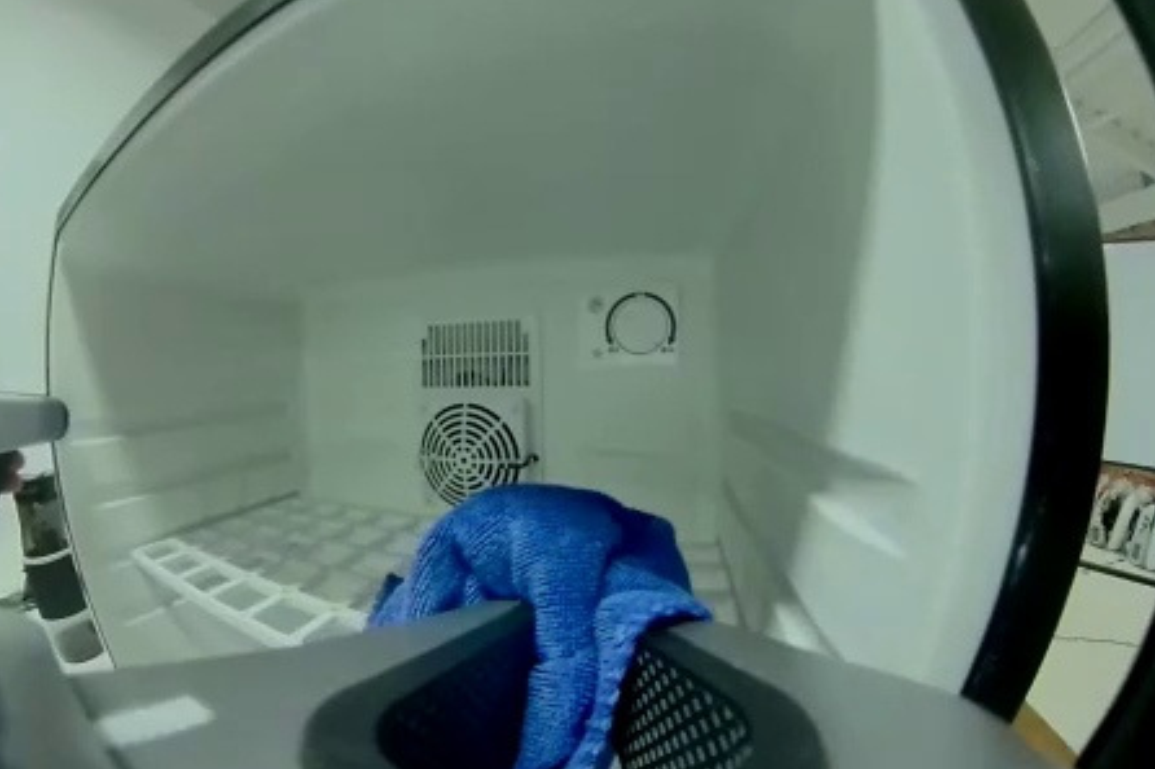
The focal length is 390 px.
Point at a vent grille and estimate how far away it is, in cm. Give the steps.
Position in the image: (485, 353)
Edge pixels: (474, 323), (477, 387)
Span in pixels = sqrt((477 - 474)^2 + (387 - 323)^2) = 64 px
Physical span ≈ 4.8 cm
Distance = focal length * physical span / span in pixels = 390 * 4.8 / 64 = 29.2 cm
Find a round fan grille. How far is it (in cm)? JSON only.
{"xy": [470, 449], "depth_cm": 27.3}
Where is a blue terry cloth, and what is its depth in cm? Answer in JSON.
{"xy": [602, 573], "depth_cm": 9.9}
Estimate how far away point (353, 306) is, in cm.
29.8
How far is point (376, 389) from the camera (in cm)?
30.1
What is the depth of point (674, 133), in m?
0.11
